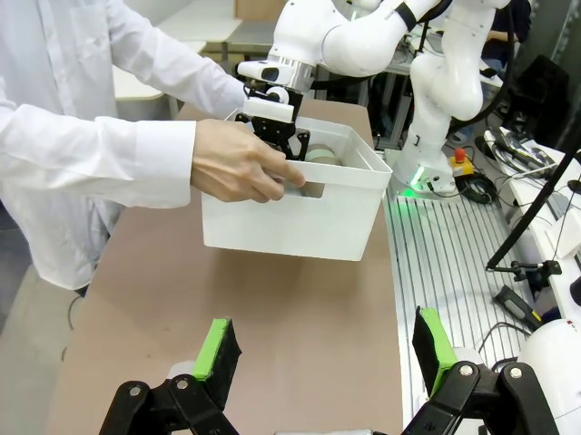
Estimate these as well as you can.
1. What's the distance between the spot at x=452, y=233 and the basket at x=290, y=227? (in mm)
The distance is about 665 millimetres.
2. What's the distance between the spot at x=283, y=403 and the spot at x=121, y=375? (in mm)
The distance is about 276 millimetres.
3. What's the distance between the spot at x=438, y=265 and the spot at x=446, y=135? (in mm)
The distance is about 393 millimetres.
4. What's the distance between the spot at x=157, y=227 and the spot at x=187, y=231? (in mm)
The distance is about 71 millimetres.
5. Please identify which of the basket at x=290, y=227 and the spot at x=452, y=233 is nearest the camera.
The basket at x=290, y=227 is nearer the lens.
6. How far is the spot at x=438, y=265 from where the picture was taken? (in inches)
The camera is 32.8 inches from the spot at x=438, y=265.
